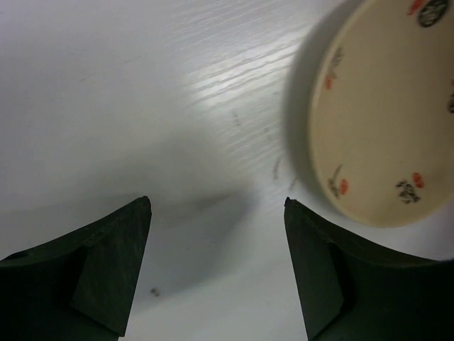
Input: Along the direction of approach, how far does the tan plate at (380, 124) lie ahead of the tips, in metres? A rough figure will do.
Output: 0.06
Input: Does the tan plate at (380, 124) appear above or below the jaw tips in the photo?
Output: above
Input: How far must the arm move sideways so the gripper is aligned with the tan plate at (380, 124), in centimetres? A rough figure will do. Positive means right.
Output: +11
